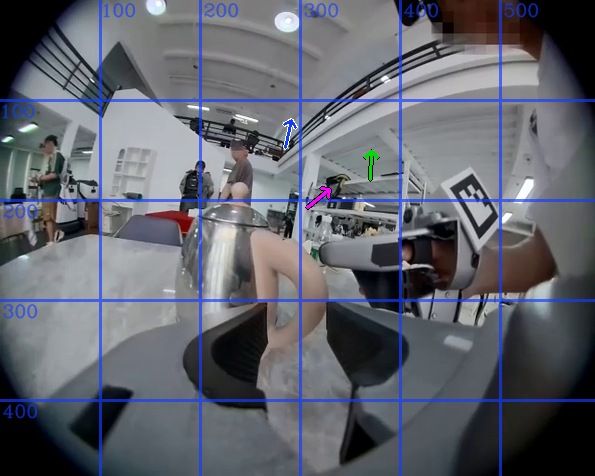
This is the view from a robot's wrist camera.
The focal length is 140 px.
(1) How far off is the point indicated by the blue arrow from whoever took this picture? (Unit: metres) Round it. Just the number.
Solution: 4.8
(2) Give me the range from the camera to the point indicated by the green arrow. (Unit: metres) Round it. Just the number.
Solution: 2.5
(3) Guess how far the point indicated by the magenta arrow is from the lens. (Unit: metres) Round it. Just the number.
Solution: 2.1
